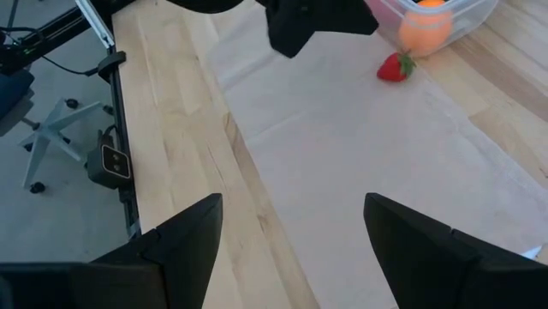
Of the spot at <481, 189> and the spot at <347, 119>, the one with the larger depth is the spot at <347, 119>.
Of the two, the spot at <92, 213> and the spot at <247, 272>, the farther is the spot at <92, 213>.
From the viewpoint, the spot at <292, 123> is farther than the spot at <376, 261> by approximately 90 mm.
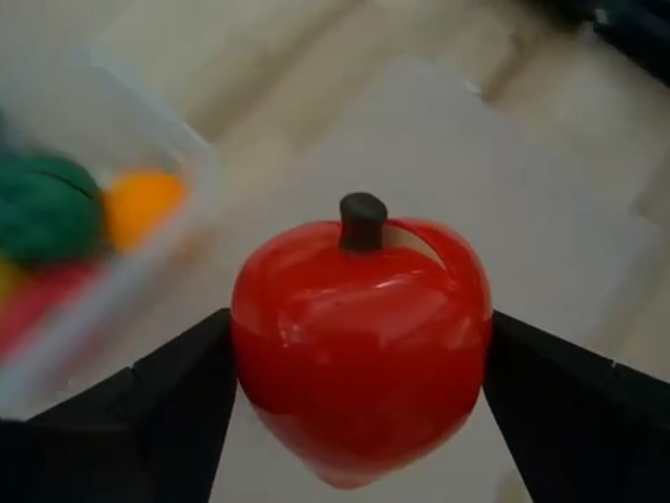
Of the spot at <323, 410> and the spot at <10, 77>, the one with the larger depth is the spot at <10, 77>.
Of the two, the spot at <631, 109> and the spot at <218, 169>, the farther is the spot at <631, 109>.
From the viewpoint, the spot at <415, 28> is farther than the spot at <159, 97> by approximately 54 mm.
